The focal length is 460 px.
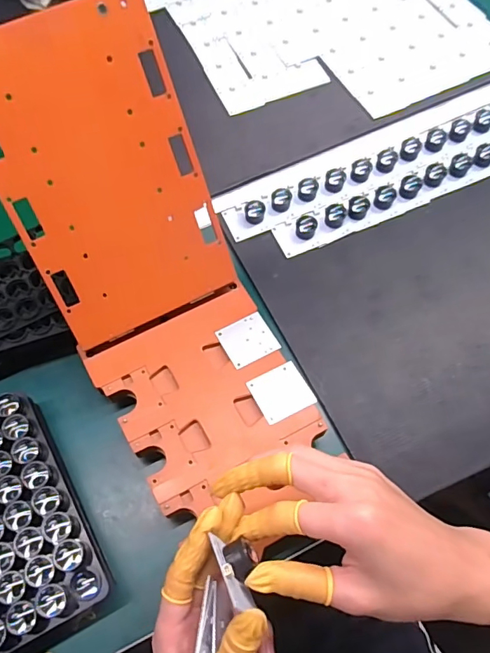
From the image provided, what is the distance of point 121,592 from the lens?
35.6 cm

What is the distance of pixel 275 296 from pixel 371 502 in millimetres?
281

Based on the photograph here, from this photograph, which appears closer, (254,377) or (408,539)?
(408,539)

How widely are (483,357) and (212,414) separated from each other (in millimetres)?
271

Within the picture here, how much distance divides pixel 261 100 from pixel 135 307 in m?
0.351

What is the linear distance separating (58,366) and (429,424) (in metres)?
0.364

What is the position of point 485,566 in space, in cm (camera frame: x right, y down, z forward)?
(13.7, 14.0, 25.9)

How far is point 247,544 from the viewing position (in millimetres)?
256

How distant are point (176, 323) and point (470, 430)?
28.8 cm

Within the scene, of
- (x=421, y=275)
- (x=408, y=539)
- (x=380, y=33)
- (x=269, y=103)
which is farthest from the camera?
(x=380, y=33)

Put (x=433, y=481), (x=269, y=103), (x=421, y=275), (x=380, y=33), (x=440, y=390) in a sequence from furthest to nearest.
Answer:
(x=380, y=33) > (x=269, y=103) > (x=421, y=275) > (x=440, y=390) > (x=433, y=481)

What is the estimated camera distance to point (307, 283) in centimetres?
50.3

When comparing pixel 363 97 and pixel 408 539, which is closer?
pixel 408 539

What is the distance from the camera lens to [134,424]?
39.3 cm

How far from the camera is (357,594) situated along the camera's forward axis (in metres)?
0.242

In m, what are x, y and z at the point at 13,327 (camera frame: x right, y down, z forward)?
(-0.217, 0.005, 0.423)

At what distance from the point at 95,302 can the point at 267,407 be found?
17.7cm

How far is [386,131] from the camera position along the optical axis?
2.004 ft

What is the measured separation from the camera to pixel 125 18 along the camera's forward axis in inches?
14.77

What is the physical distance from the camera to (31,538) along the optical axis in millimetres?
324

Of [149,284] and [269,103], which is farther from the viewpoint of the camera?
[269,103]

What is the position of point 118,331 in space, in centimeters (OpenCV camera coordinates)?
(-11.8, 0.9, 42.3)

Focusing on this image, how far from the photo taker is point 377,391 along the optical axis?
44.8cm
